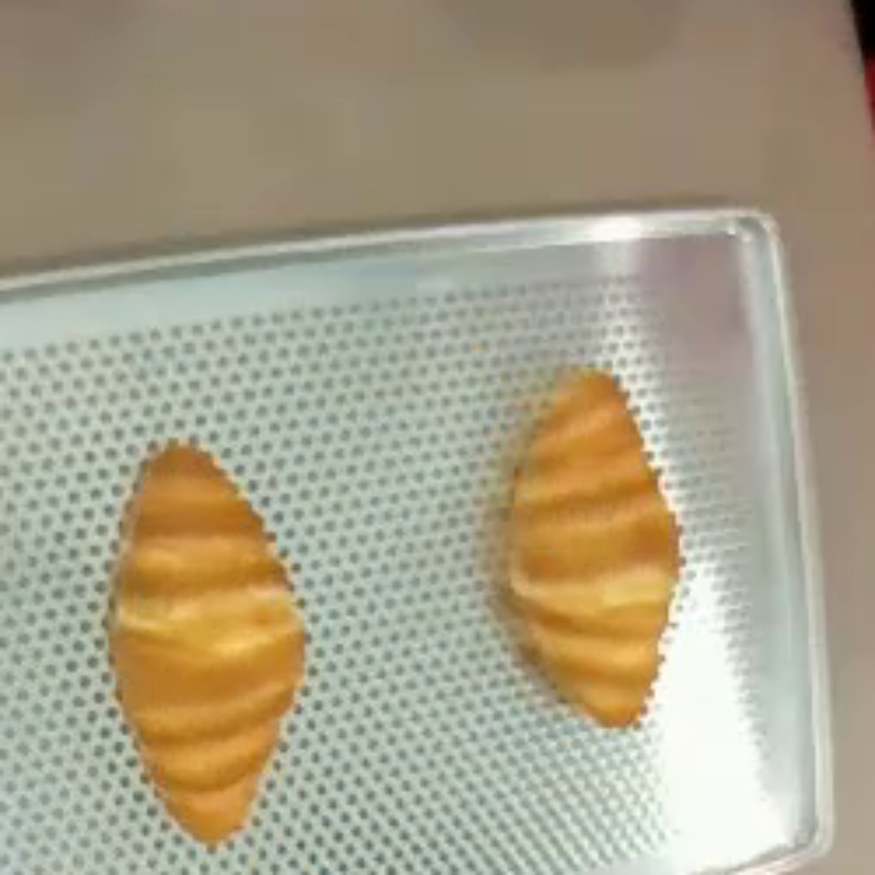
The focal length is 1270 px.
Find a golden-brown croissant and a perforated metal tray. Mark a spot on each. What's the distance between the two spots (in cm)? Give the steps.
Golden-brown croissant: at (208, 631), depth ≈ 44.2 cm
Perforated metal tray: at (449, 824), depth ≈ 52.8 cm
Offset in the image plane ≈ 12.6 cm
Depth offset = 52.8 − 44.2 = 8.6 cm
Distance = √(offset in the image plane² + depth offset²) = √(12.6² + 8.6²) = 15.3 cm
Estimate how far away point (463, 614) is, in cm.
52.0
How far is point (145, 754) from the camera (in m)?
0.466
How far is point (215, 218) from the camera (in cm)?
47.4
